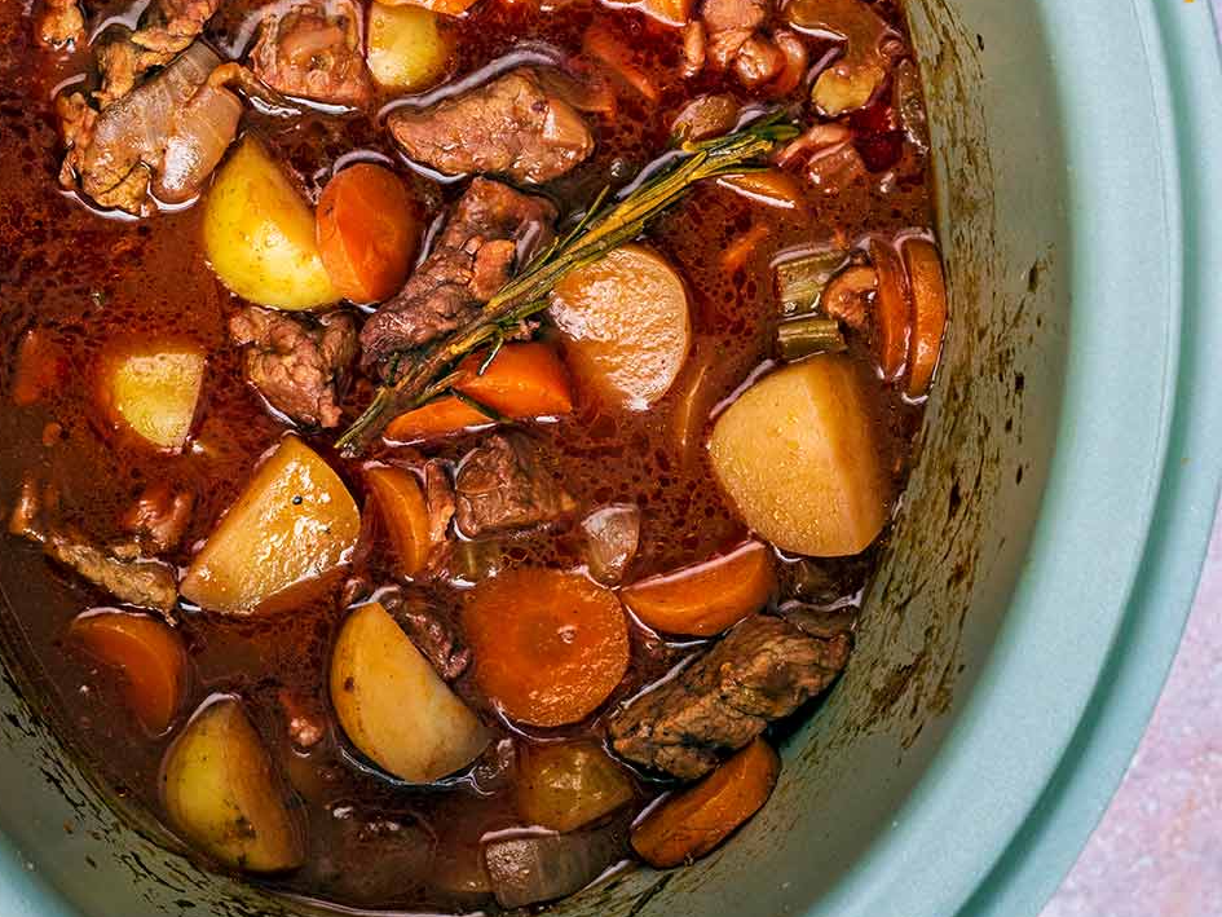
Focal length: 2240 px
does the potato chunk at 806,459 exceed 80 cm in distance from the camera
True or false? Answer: False
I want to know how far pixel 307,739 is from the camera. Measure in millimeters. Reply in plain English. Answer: Measured from the camera, pixel 307,739 is 414 mm away.
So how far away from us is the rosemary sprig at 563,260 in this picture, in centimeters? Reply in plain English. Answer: Looking through the camera, the rosemary sprig at 563,260 is about 40.1 cm away.
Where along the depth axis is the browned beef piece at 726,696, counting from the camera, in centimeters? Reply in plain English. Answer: Measured from the camera, the browned beef piece at 726,696 is 40.6 cm away.
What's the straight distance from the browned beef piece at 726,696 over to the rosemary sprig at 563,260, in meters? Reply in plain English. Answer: The browned beef piece at 726,696 and the rosemary sprig at 563,260 are 0.085 m apart.
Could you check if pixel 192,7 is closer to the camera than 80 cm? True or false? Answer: True
